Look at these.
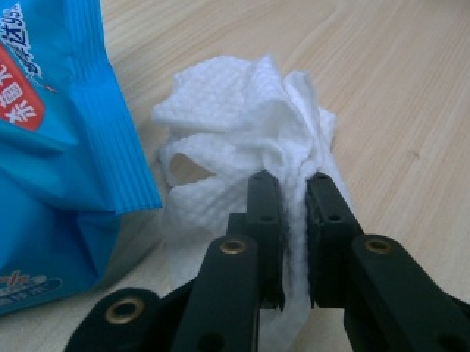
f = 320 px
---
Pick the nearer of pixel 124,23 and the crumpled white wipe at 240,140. crumpled white wipe at 240,140
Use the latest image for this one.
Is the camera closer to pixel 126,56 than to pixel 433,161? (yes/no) no
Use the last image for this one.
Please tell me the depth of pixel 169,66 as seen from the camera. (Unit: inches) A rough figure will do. 6
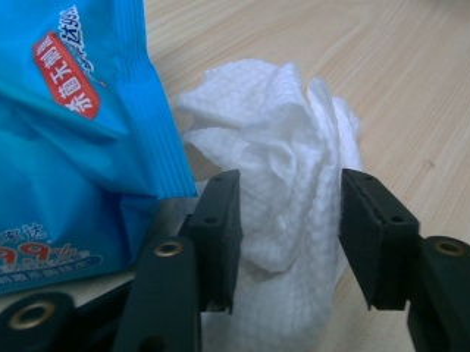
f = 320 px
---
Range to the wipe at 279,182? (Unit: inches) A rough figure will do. 4
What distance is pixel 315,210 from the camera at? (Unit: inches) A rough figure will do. 4
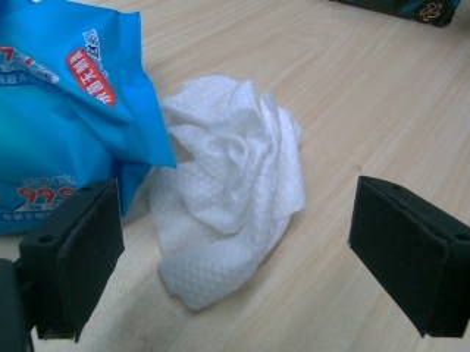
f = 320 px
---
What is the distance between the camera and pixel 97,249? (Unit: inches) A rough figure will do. 3
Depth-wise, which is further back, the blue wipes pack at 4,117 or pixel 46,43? pixel 46,43
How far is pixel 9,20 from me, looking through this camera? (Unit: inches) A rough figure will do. 6
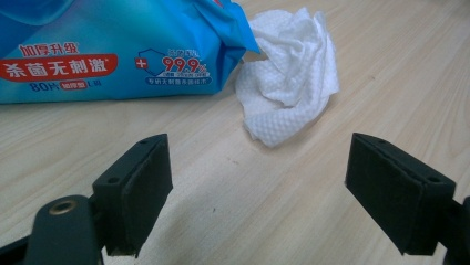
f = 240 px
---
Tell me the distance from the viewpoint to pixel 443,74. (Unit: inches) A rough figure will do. 9
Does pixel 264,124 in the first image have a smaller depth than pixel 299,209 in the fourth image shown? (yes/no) yes
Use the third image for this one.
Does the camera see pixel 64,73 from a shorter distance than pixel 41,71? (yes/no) no
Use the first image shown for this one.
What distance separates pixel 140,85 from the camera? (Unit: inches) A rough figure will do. 6
